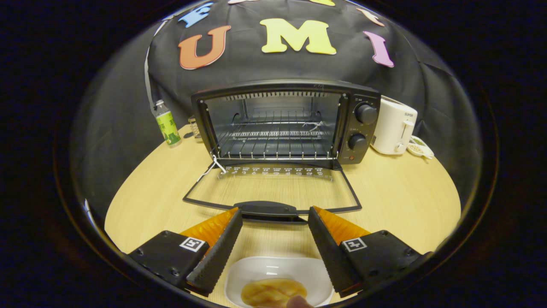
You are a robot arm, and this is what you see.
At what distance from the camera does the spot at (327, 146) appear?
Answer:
approx. 27.2 cm
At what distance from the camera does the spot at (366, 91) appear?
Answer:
approx. 15.9 cm
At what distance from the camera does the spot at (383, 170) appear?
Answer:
approx. 25.5 cm
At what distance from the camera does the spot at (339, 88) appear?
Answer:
approx. 16.9 cm
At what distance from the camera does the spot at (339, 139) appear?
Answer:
approx. 22.9 cm
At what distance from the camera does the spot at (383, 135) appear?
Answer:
approx. 27.4 cm
